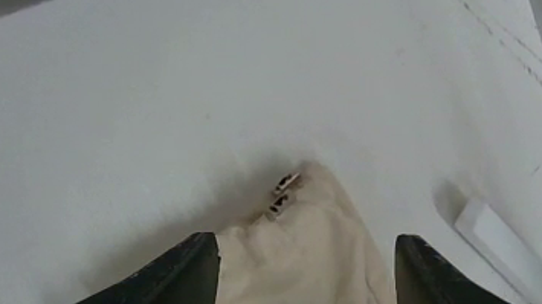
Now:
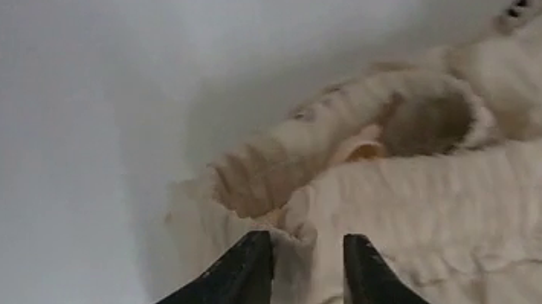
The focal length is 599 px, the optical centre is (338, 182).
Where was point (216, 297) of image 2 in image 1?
on the gripper
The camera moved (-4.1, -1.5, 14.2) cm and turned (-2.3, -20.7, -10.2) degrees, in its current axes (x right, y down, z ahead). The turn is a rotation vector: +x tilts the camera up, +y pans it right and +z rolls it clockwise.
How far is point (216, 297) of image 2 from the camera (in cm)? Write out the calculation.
Same point in image 1: it moves with the camera, so can't triangulate
Depth by eye ~ 9.9 cm
